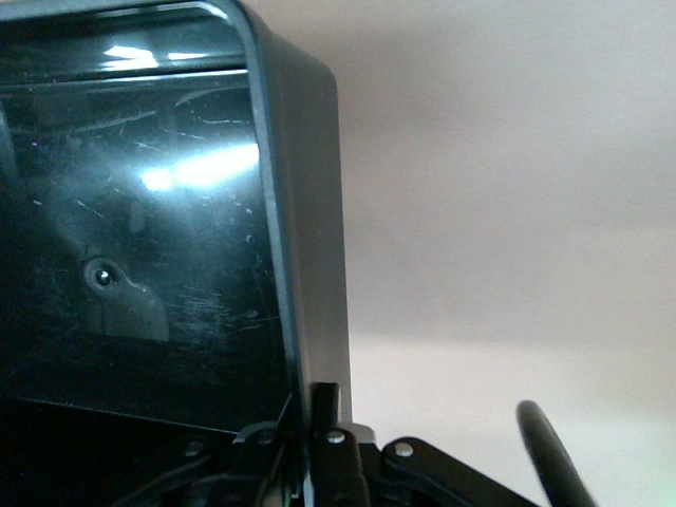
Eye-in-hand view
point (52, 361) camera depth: 29.4cm
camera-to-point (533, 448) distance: 36.4cm
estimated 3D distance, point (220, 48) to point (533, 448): 39.5cm
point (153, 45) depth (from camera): 17.1cm
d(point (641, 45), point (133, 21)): 23.9cm
